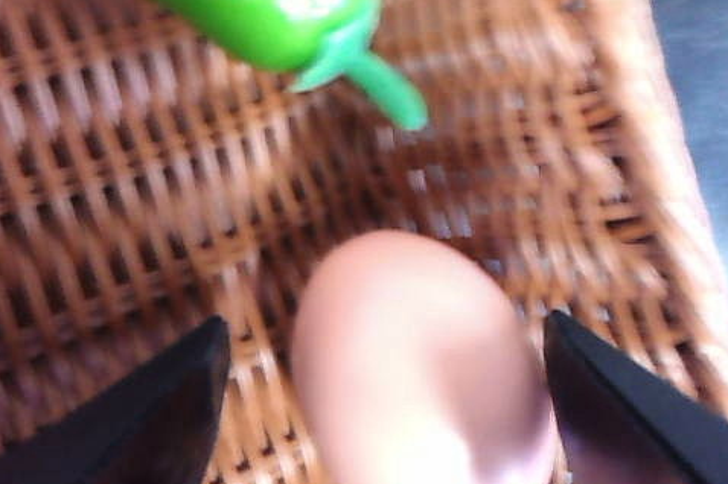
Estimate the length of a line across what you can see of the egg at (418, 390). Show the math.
Real size ≈ 4.1 cm
Edge pixels: (310, 433), (532, 347)
Size in pixels = √((532 − 310)² + (433 − 347)²) = 238 px
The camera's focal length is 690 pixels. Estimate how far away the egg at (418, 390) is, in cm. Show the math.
Distance = focal length × real size ÷ size in pixels = 690 × 4.1 ÷ 238 = 11.9 cm
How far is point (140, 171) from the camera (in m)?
0.128
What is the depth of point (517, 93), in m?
0.127
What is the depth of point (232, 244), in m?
0.136
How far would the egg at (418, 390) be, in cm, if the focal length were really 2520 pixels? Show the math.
Distance = focal length × real size ÷ size in pixels = 2520 × 4.1 ÷ 238 = 43.4 cm
